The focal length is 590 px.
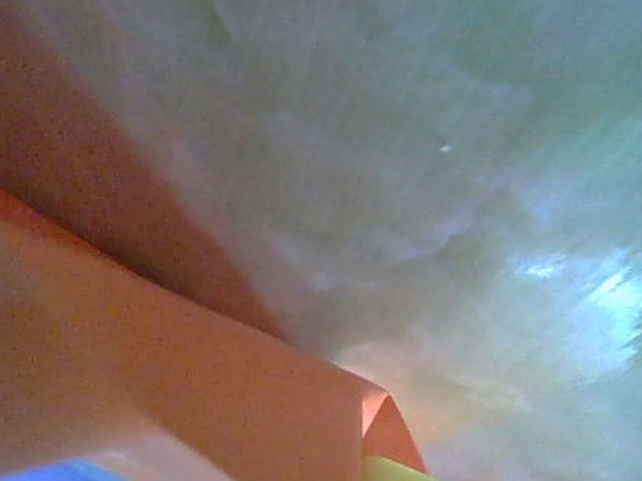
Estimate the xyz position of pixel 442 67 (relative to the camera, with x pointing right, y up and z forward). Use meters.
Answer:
(0.016, 0.022, 0.076)

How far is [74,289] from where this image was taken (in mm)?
145

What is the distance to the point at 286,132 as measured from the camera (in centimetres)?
9.9

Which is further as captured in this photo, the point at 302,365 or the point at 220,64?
the point at 302,365

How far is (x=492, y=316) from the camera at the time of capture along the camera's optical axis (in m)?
0.111

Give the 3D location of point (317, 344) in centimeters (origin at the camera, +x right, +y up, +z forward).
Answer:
(-0.1, -2.7, 15.2)

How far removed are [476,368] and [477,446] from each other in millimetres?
41

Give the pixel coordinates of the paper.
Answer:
(259, 418)

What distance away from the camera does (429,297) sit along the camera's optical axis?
0.115 m

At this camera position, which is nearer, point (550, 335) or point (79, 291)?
point (550, 335)

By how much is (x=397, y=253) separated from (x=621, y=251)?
1.53 inches

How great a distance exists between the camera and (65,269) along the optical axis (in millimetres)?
150

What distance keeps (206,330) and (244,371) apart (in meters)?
0.020

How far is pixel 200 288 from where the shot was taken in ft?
0.520

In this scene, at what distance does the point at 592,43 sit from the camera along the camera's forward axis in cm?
6.5

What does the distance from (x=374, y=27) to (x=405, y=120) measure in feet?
0.047

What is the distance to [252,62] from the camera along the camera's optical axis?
3.57 inches

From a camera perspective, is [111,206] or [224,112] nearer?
[224,112]
